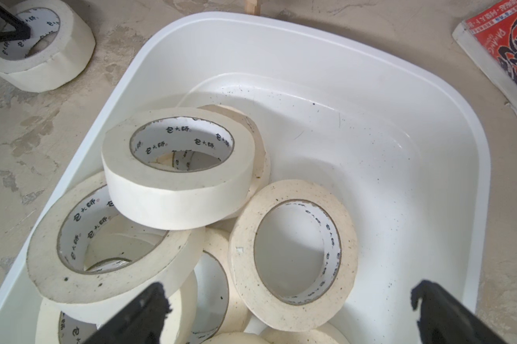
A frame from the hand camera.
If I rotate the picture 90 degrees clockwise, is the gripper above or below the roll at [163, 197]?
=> Below.
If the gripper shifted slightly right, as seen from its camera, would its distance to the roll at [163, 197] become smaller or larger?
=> Larger.
